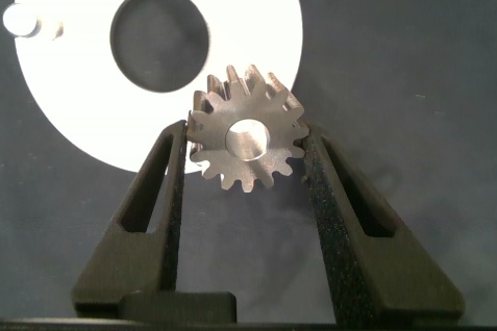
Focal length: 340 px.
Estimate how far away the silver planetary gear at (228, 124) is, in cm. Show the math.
Physical size ≈ 3.7 cm
Edges: (189, 116), (297, 139)
Apparent size = √((297 − 189)² + (139 − 116)²) = 110 px
Depth = focal length × physical size / apparent size = 340 × 3.7 / 110 = 11.4 cm
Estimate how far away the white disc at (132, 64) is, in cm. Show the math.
Physical size ≈ 13.5 cm
Edges: (20, 64), (298, 64)
Apparent size = 298 − 20 = 278 px
Depth = focal length × physical size / apparent size = 340 × 13.5 / 278 = 16.5 cm
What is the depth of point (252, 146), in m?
0.116
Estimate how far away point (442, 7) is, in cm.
17.4
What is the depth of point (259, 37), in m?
0.164
